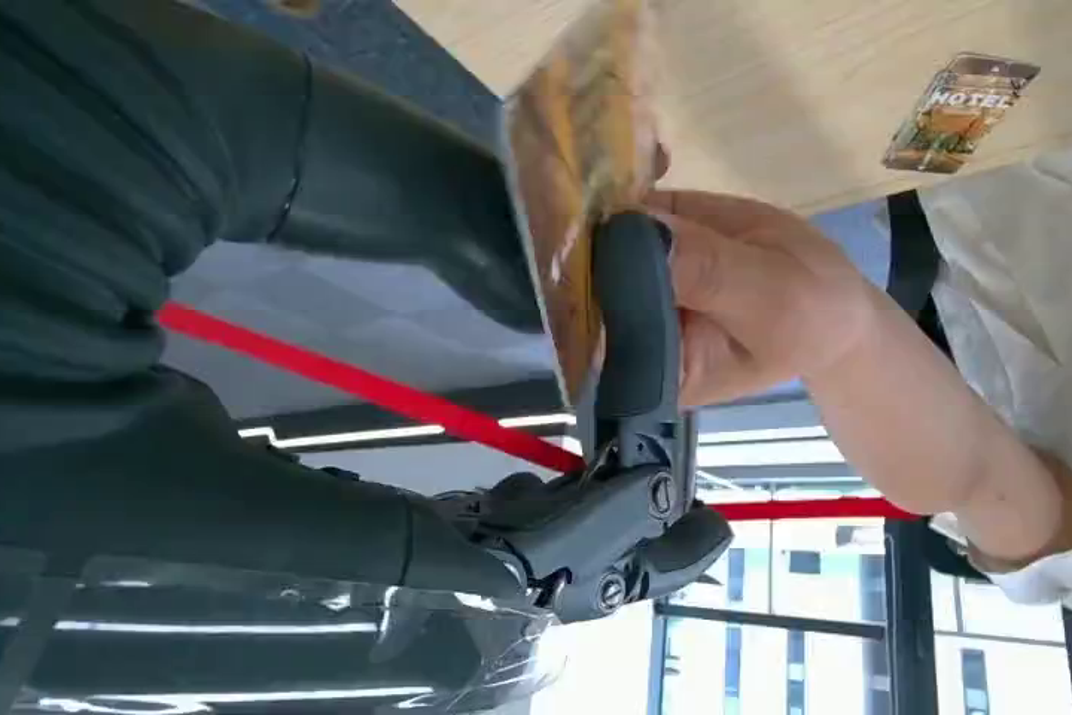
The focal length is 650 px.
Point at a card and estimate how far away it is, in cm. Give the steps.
Position in the image: (972, 93)
Edges: (908, 169), (1002, 58)
Apparent span = √((1002 − 908)² + (169 − 58)²) = 145 px
Physical span ≈ 9.7 cm
Depth = focal length × physical span / apparent span = 650 × 9.7 / 145 = 43.5 cm
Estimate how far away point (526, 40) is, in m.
0.397
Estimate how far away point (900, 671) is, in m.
2.777
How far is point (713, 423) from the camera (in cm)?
368.6
